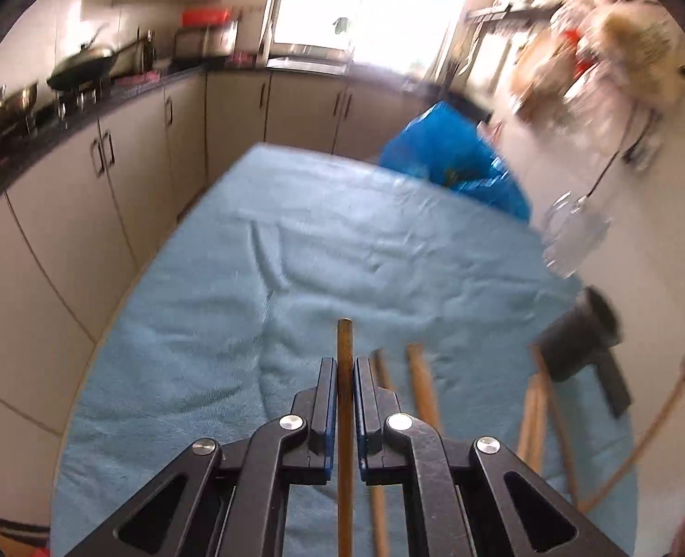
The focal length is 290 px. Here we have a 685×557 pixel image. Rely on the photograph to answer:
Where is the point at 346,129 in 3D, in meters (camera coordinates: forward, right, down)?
(1.287, 0.020, -0.746)

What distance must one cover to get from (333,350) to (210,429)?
0.404 feet

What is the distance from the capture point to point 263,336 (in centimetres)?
23.5

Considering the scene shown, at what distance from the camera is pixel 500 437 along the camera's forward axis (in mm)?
208

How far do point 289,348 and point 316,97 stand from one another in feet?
4.361

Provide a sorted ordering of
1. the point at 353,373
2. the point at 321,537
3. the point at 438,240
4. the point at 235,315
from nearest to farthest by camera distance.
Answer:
the point at 353,373 < the point at 321,537 < the point at 235,315 < the point at 438,240

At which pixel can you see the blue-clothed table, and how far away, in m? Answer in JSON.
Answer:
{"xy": [209, 335], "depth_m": 0.223}

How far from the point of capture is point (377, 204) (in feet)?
1.379

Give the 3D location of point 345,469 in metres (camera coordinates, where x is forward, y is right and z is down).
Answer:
(0.107, 0.001, 0.085)

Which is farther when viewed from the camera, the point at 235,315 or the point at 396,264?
the point at 396,264

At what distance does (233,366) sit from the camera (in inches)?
8.27

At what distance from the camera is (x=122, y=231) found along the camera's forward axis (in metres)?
0.852

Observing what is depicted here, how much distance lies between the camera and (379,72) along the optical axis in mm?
1183

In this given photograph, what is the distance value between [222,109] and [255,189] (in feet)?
4.056

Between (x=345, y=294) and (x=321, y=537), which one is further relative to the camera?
(x=345, y=294)

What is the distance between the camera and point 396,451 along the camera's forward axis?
0.224ft

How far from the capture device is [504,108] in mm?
993

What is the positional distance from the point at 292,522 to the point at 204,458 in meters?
0.142
